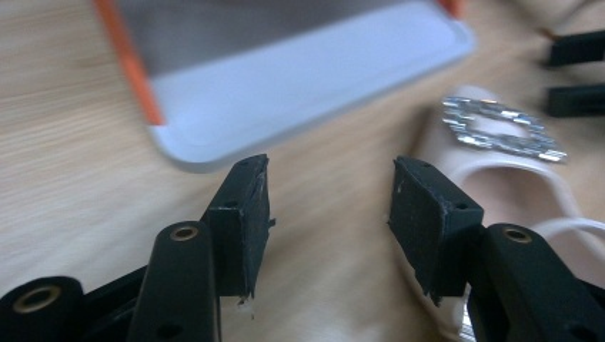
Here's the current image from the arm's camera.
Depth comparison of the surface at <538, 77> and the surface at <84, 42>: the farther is the surface at <538, 77>.
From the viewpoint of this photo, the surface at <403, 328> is 146 mm away.
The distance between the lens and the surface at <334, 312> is 143 mm.
